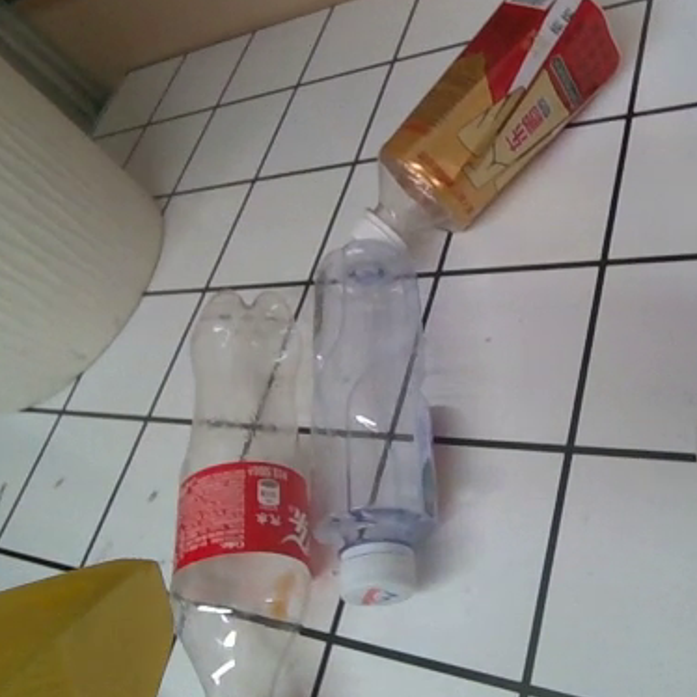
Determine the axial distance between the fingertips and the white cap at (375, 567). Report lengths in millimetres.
156 mm.
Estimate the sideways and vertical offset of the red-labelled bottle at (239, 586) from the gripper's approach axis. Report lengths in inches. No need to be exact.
4 in to the left, 7 in down.
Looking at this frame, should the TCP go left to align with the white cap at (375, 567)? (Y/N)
Y.
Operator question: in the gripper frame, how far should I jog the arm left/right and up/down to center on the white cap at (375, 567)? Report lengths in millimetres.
37 mm to the left, 151 mm down.
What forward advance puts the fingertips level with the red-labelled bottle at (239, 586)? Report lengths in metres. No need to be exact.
0.17 m.
